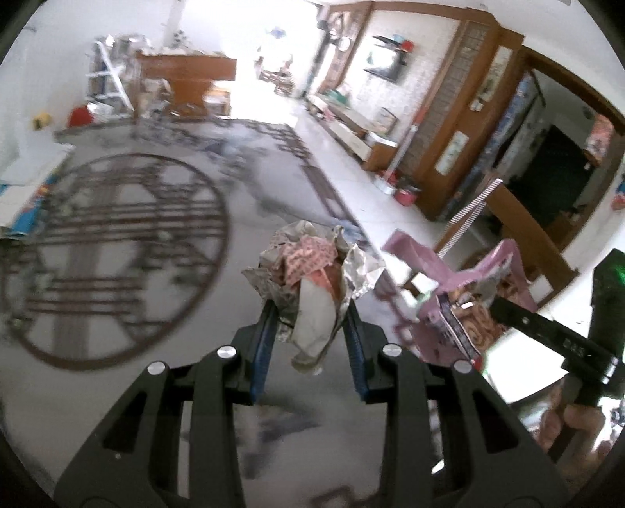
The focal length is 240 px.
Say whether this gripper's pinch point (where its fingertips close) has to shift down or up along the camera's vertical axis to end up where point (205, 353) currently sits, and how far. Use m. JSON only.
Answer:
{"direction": "down", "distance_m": 0.073}

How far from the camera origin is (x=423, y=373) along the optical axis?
0.211ft

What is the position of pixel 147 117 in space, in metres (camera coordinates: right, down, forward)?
(-0.479, -0.376, 0.510)

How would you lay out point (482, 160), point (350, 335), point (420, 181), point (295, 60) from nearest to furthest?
1. point (350, 335)
2. point (482, 160)
3. point (420, 181)
4. point (295, 60)

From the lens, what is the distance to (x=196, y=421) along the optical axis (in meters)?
0.045

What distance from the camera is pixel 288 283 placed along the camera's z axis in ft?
0.338

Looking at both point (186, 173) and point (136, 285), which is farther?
point (186, 173)

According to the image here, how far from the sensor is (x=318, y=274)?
0.345ft

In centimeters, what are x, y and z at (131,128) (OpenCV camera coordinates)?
(-47.1, -30.8, 44.4)

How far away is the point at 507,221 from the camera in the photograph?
510 mm

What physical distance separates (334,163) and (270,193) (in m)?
2.186

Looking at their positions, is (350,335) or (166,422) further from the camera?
(350,335)

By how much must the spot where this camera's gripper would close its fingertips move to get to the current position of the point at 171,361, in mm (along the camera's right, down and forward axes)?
(-136, 79, 56)

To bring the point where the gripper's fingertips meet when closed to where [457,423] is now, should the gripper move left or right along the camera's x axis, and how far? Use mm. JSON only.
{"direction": "right", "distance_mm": 41}

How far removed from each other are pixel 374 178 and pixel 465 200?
3.499ft

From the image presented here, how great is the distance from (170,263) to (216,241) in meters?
0.072

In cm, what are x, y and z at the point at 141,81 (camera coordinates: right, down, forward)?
(-49.2, -47.7, 44.2)

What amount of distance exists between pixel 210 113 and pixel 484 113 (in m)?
2.238

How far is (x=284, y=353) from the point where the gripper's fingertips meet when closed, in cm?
13.5

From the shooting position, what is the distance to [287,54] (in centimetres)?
375.3

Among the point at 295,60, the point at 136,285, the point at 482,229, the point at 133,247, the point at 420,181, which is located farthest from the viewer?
the point at 295,60

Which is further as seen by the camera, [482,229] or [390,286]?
[482,229]

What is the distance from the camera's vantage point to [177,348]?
0.649 feet

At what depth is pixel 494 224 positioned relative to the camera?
2.502m

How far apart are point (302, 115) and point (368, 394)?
3.968 meters

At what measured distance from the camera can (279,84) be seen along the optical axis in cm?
410.2

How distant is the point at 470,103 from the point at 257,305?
2.501m
